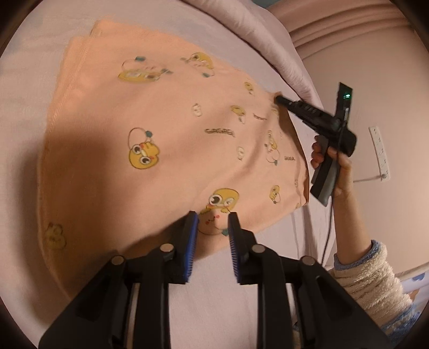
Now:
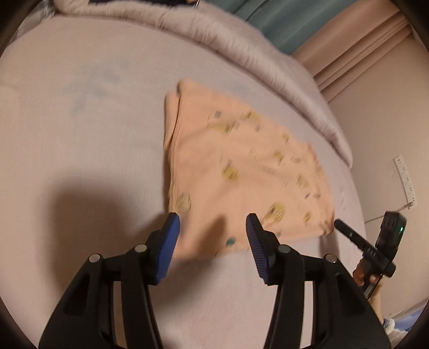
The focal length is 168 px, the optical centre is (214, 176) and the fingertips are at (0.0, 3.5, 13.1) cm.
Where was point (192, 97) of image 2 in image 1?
[105, 38]
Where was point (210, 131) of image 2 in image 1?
[121, 83]
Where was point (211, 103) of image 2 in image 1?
[135, 44]
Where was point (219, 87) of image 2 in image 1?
[158, 26]
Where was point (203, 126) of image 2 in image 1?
[112, 77]
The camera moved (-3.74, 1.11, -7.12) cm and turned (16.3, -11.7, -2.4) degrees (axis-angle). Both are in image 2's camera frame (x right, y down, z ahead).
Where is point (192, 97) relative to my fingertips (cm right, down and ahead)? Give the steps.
Same point in image 1: (105, 38)
Lens distortion: too large to triangulate
Depth by eye: about 19.7 cm
Right of the camera: about -2.9 cm
Down from the camera: about -10.2 cm
Offset = (right, down, depth) - fingertips = (-2.9, -10.2, 19.7) - (0.0, 3.5, 13.1) = (-2.9, -13.7, 6.6) cm
Between the fingers? no
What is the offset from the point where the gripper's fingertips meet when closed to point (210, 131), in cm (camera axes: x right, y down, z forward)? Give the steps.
Same point in image 1: (121, 83)
Lens distortion: too large to triangulate
Depth by eye: about 18.4 cm
Right of the camera: about -0.5 cm
Down from the camera: about -5.1 cm
Offset = (right, down, depth) - fingertips = (-0.5, -5.1, 18.4) - (0.0, 3.5, 13.1) = (-0.5, -8.6, 5.3) cm
Between the fingers? no
